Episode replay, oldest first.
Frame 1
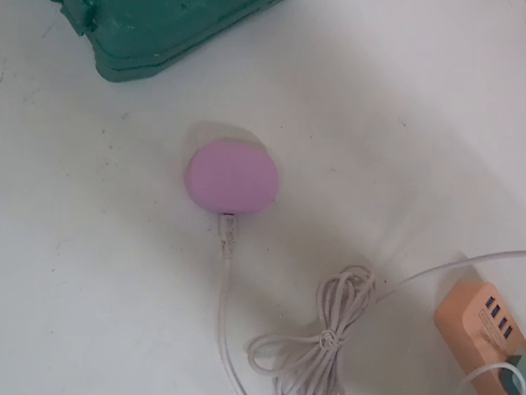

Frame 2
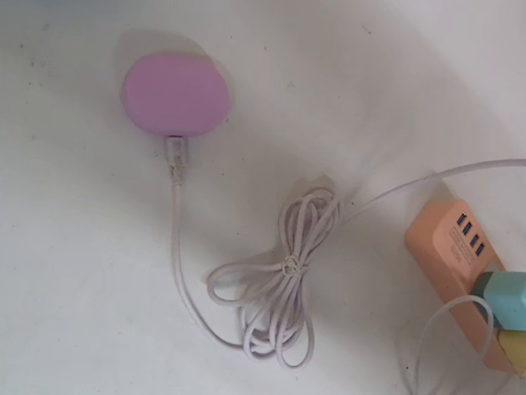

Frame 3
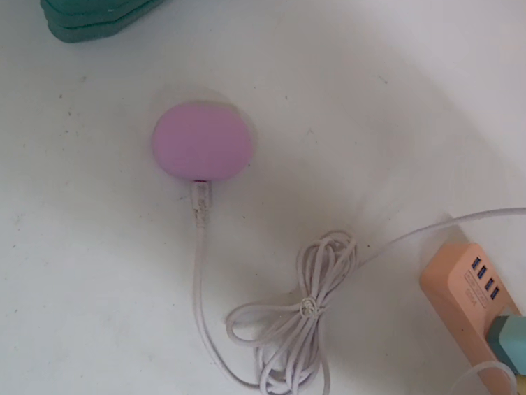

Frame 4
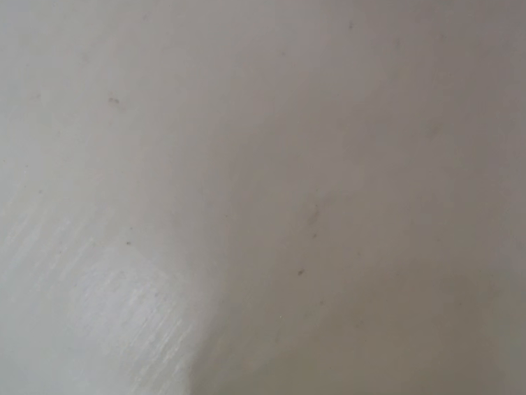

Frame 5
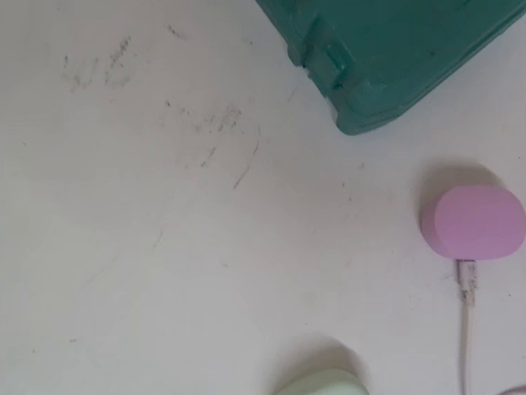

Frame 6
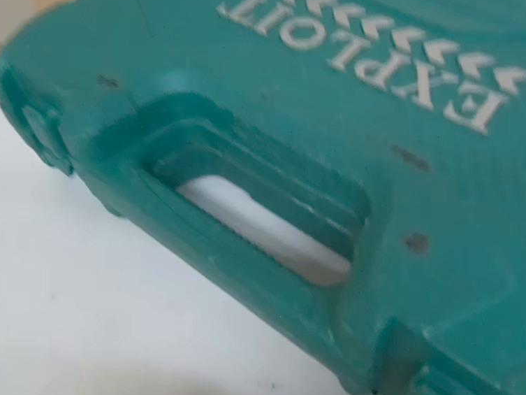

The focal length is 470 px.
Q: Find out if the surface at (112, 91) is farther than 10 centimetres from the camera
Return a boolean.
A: True
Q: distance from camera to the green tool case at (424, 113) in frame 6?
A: 15.2 centimetres.
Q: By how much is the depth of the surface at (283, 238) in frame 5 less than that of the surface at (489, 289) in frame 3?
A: 8.8 centimetres.
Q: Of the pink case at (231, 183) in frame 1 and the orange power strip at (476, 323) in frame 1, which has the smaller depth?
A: The pink case.
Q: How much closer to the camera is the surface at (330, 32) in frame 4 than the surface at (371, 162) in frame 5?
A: 18.9 centimetres.
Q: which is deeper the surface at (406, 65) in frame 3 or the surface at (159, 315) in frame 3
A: The surface at (406, 65) in frame 3.
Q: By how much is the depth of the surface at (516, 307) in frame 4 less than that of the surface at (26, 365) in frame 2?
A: 15.0 centimetres.
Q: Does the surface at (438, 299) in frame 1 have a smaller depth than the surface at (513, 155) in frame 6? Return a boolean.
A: False
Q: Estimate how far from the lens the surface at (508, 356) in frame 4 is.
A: 9.8 centimetres.
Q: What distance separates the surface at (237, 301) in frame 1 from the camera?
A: 30.8 centimetres.
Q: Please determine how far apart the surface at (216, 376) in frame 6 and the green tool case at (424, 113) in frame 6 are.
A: 11.0 centimetres.
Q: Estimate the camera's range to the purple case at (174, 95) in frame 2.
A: 27.3 centimetres.
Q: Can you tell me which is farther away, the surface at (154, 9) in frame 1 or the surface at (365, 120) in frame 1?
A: The surface at (365, 120) in frame 1.
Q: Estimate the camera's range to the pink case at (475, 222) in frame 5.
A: 26.4 centimetres.
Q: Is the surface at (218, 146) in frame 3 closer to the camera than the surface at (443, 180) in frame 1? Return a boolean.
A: True
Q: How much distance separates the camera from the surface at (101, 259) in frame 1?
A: 27.9 centimetres.
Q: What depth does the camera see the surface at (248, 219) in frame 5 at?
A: 27.5 centimetres.
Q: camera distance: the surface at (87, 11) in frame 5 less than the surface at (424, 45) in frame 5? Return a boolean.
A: False
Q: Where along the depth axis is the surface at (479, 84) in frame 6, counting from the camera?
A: 15.8 centimetres.
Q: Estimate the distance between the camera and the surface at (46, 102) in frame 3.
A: 27.5 centimetres.
